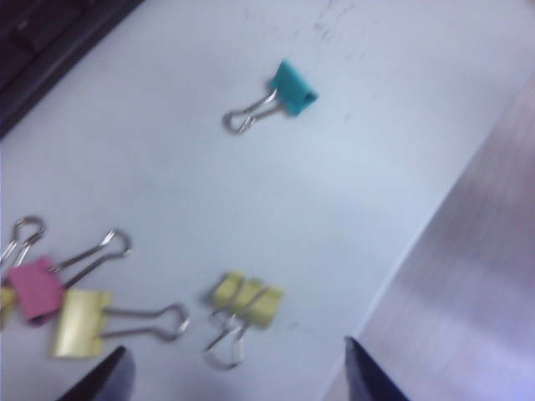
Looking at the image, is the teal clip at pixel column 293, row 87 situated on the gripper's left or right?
right
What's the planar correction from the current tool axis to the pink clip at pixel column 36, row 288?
0.088 m left; 0.027 m down
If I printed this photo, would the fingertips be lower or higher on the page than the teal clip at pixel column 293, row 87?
lower
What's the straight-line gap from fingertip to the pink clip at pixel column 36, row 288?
0.106 m
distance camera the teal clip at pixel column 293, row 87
0.198 m
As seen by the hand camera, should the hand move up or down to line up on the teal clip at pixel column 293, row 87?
up
